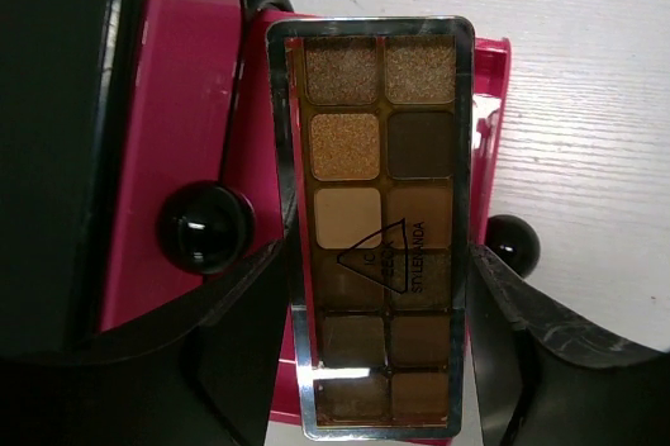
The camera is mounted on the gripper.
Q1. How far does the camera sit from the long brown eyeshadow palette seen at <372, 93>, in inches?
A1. 4.9 in

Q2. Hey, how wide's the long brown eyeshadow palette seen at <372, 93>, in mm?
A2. 46 mm

